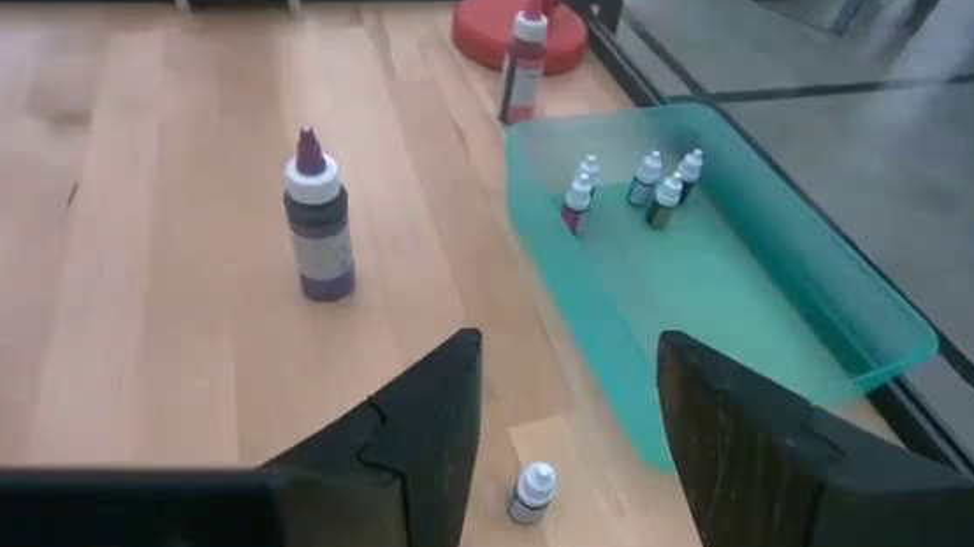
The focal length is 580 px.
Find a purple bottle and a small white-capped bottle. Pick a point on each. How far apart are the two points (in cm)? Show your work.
Purple bottle: at (313, 189), depth: about 30.4 cm
Small white-capped bottle: at (665, 201), depth: about 43.9 cm
Offset across the image: about 22.2 cm
Depth offset = 43.9 - 30.4 = 13.5 cm
Total distance = sqrt(offset across the image^2 + depth offset^2) = sqrt(22.2^2 + 13.5^2) = 26.0 cm
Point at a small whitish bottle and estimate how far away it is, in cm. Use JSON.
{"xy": [537, 488], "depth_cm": 27.2}
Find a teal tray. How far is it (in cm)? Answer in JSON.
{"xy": [748, 278], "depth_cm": 43.7}
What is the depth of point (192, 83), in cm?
50.0
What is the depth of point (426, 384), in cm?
8.1
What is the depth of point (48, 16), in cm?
53.4
